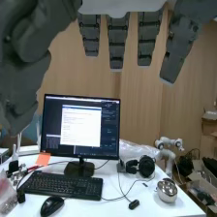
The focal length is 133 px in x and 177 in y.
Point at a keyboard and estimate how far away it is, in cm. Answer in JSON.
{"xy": [63, 185], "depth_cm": 74.8}
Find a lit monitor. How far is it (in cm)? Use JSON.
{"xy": [80, 127], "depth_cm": 92.6}
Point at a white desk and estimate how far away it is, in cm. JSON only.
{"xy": [113, 205], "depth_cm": 66.1}
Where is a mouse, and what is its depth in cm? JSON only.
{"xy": [51, 206], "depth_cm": 59.3}
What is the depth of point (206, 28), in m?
2.93
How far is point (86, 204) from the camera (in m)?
0.65
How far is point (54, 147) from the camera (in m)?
0.90
